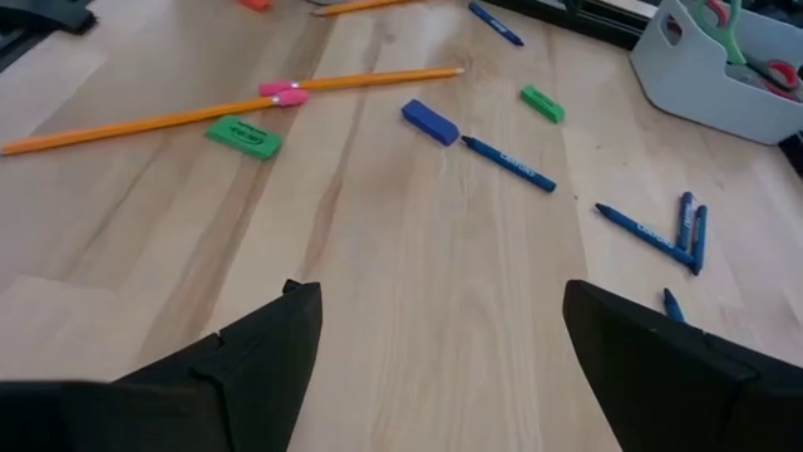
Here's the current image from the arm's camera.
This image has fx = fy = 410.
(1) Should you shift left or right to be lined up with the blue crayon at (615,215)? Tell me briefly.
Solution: right
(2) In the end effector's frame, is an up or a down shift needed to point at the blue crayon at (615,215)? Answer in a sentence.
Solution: In the gripper's frame, the vertical direction toward the blue crayon at (615,215) is down.
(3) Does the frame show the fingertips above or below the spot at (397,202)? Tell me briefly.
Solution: The fingertips appear below the spot at (397,202) in the frame.
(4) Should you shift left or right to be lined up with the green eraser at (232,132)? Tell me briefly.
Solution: left
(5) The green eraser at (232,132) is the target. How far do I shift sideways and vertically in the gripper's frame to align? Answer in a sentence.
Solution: It's 12.7 cm to the left and 2.0 cm up.
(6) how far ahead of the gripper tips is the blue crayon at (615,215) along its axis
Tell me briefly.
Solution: Approximately 21.5 cm.
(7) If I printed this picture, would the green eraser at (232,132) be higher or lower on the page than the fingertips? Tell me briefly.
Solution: The green eraser at (232,132) is higher in the picture.
